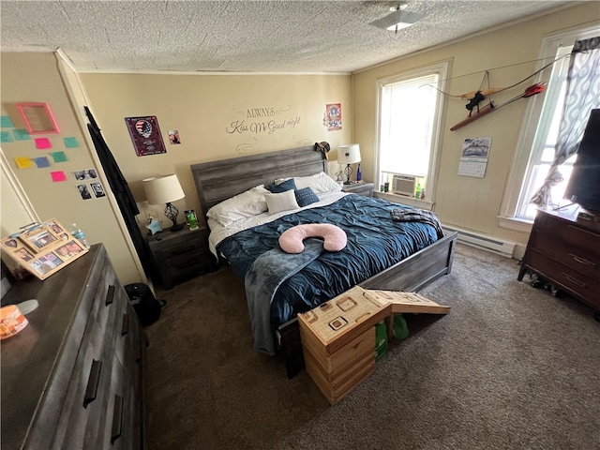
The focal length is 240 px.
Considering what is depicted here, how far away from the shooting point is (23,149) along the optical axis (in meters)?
1.75

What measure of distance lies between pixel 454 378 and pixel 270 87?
3514mm

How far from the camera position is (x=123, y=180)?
2283 millimetres

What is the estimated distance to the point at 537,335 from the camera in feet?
5.81

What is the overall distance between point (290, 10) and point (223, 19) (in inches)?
16.6

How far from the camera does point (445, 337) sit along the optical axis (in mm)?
1827

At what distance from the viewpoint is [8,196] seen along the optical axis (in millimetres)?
1574

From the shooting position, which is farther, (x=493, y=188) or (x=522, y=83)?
(x=493, y=188)

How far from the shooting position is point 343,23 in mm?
1846

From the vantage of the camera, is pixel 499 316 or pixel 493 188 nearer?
pixel 499 316

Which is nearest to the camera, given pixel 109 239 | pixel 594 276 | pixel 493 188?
pixel 594 276

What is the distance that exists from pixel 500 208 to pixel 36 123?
4.22 metres

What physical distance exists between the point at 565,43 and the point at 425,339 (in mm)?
2656

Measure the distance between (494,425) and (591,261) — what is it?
1.39 m

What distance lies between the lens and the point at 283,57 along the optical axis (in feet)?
8.32

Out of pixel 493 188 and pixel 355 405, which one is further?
pixel 493 188

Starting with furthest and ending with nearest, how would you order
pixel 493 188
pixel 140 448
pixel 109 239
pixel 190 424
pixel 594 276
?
pixel 493 188 > pixel 109 239 > pixel 594 276 > pixel 190 424 > pixel 140 448

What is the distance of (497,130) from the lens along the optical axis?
2508 millimetres

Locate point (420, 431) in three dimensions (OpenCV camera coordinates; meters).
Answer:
(0.65, 1.11, 1.31)

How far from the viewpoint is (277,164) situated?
3.36 m

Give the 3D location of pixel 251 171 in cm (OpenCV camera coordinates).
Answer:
(-63, -71, 319)

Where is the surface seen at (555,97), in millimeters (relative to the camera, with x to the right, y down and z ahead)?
(2256, -1130, 2145)

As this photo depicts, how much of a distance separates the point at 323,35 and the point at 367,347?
2.41 m
